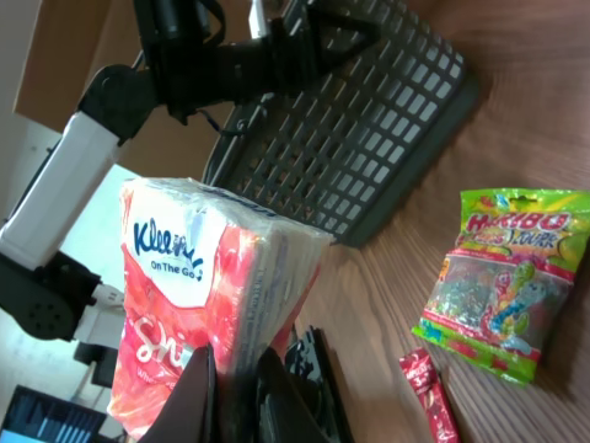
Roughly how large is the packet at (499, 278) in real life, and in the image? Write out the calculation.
Actual size ≈ 17.8 cm
Endpoints: (464, 357), (540, 190)
Apparent size = √((540 − 464)² + (357 − 190)²) = 183 px
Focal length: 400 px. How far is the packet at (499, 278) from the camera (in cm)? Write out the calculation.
Distance = focal length × actual size ÷ apparent size = 400 × 17.8 ÷ 183 = 38.9 cm
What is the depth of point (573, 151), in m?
0.39
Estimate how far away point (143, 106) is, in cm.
38.9
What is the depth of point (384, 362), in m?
0.50
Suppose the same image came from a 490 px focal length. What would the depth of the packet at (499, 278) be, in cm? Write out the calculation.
Distance = focal length × actual size ÷ apparent size = 490 × 17.8 ÷ 183 = 47.7 cm
